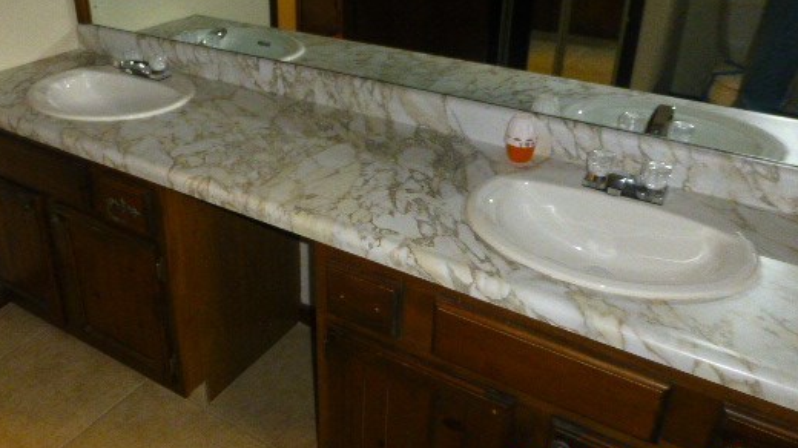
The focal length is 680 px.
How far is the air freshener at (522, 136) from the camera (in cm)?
149.9
